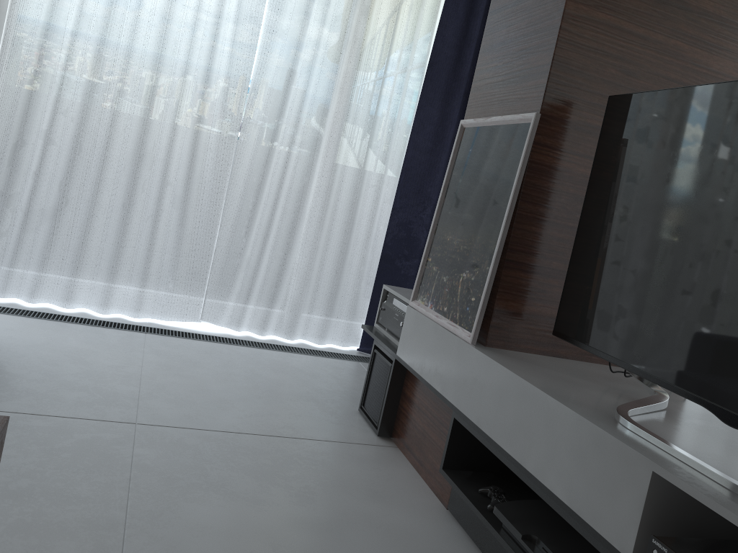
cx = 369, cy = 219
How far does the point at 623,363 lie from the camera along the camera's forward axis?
60.9 inches

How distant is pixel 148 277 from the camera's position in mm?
3176

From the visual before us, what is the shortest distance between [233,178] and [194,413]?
4.55 ft

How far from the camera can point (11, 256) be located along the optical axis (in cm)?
298

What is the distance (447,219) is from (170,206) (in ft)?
5.27

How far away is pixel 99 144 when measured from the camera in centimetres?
307

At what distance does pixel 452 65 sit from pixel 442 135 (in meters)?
0.40

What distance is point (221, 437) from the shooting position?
205 cm

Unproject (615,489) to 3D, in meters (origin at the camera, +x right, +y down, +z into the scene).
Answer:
(0.48, 0.52, 1.23)

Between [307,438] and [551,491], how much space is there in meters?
1.02

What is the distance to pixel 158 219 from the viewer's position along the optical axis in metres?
3.16

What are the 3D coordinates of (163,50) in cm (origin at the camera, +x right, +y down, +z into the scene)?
(-99, -82, 306)

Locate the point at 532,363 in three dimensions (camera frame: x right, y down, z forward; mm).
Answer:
(460, 405, 1794)

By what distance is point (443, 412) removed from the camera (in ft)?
6.68

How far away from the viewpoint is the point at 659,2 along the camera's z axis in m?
1.94

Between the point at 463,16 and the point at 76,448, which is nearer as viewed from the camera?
the point at 76,448

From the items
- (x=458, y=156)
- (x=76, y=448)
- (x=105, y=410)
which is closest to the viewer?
(x=76, y=448)

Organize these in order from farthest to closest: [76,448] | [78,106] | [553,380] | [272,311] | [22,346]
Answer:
[272,311]
[78,106]
[22,346]
[76,448]
[553,380]

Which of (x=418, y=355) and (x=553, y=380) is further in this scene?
(x=418, y=355)

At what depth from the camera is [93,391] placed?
2187 mm

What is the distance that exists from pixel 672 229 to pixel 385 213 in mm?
2161

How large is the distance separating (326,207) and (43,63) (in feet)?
4.94

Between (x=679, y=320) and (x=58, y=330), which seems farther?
(x=58, y=330)
